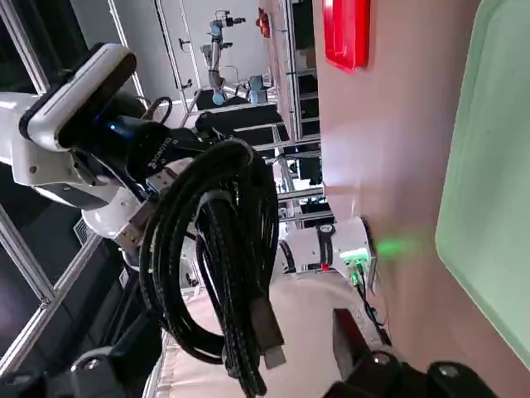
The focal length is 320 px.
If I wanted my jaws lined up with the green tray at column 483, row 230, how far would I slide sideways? right by 11.6 in
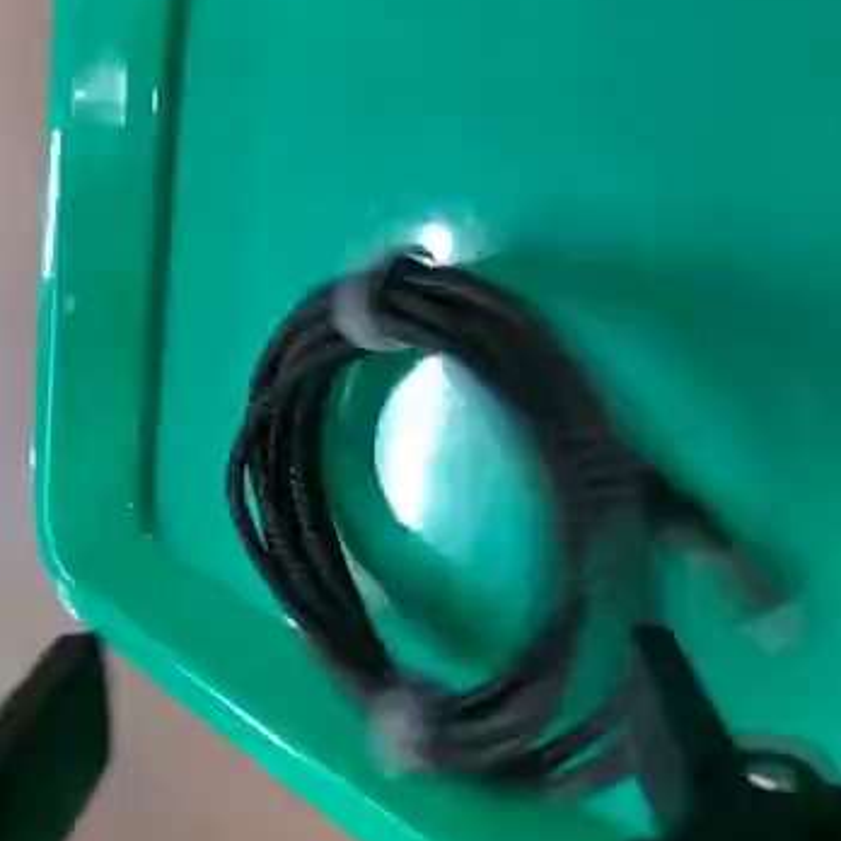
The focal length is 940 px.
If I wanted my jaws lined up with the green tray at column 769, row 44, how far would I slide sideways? right by 3.1 in
